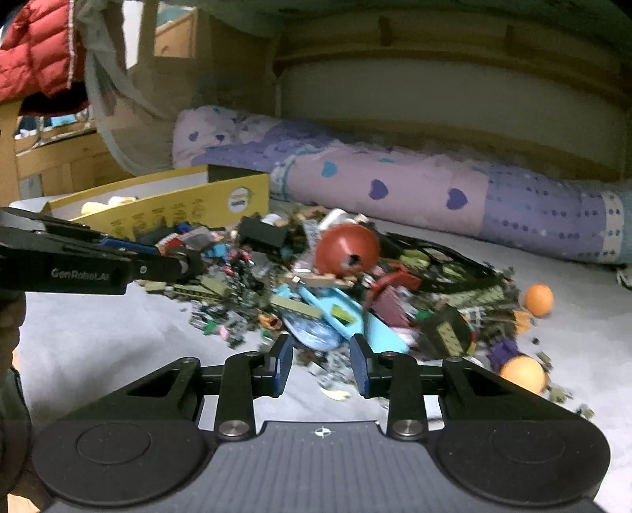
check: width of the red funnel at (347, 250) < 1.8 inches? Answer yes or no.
No

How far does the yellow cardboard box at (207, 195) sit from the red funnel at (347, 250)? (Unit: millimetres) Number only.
369

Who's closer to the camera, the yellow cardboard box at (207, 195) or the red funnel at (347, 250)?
red funnel

